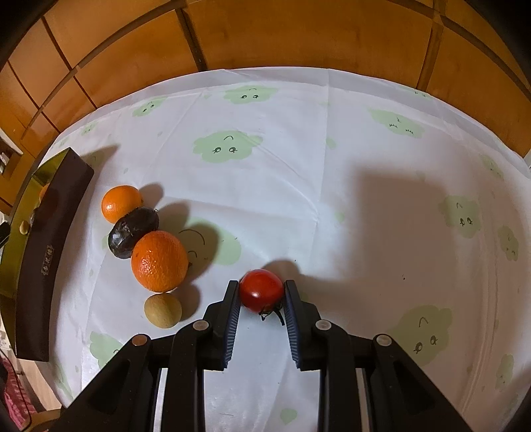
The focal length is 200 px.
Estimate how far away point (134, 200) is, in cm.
14.5
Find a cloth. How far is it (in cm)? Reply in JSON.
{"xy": [299, 173], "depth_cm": 15.5}
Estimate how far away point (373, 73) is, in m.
0.213
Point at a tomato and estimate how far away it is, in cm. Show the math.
Pixel: (261, 290)
Opposite edges: (261, 318), (262, 268)
Span in the image = √((262 - 261)² + (318 - 268)²) = 50 px
Physical span ≈ 2.9 cm
Depth = focal length · physical span / span in the image = 200 · 2.9 / 50 = 11.6 cm
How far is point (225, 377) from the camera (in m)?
0.103
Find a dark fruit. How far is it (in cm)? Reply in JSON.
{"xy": [133, 233], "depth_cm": 11.8}
